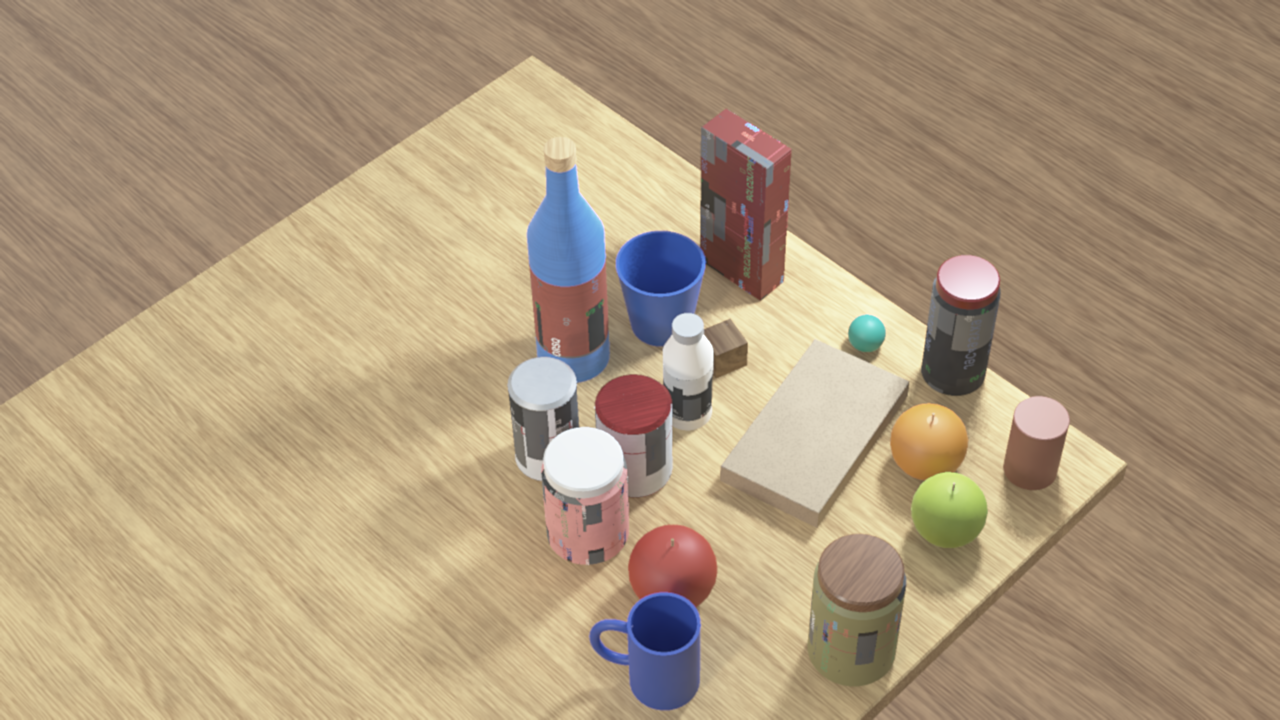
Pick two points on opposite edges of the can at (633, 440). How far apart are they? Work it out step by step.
Physical span ≈ 12.5 cm
Edge pixels: (633, 374), (633, 497)
Span in the image = 497 - 374 = 123 px
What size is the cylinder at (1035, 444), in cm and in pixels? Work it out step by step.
Physical span ≈ 9.6 cm
Edge pixels: (1025, 489), (1046, 397)
Span in the image = √((1046 - 1025)² + (489 - 397)²) = 94 px
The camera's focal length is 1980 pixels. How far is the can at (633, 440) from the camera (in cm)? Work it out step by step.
Depth = focal length × physical span / span in the image = 1980 × 12.5 / 123 = 201.2 cm
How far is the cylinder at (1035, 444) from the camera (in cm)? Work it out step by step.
Depth = focal length × physical span / span in the image = 1980 × 9.6 / 94 = 202.2 cm
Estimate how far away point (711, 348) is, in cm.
195.4
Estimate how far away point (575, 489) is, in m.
1.82
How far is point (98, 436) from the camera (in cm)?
202.0
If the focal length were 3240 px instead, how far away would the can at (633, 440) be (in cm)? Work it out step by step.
Depth = focal length × physical span / span in the image = 3240 × 12.5 / 123 = 329.3 cm
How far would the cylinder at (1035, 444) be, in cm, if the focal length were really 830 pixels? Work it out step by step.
Depth = focal length × physical span / span in the image = 830 × 9.6 / 94 = 84.8 cm
